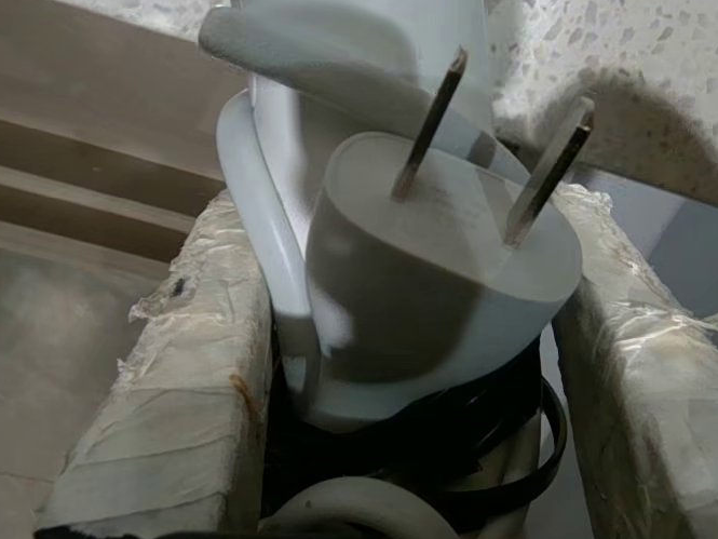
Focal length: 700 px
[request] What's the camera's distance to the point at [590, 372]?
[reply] It's about 104 millimeters away.
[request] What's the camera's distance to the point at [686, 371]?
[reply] It's about 91 millimeters away.
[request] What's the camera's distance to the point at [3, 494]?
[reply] It's about 1232 millimeters away.
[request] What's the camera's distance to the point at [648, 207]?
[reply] It's about 447 millimeters away.
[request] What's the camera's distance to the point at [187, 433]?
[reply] It's about 78 millimeters away.
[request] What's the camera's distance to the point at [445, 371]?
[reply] It's about 106 millimeters away.
